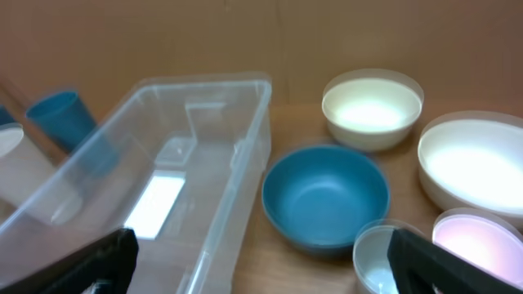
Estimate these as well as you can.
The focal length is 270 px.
[request] Looking at the picture, what's the actual width of the blue cup near 59,113? Tell me briefly.
[reply] Approximately 3.0 inches.
[request] The white bowl near 373,97 is how far from the camera? Tell me briefly.
[reply] Roughly 20.8 inches.
[request] Compute the depth of the container near 185,131 in camera coordinates. Answer in a sentence.
[reply] I'd say 22.8 inches.
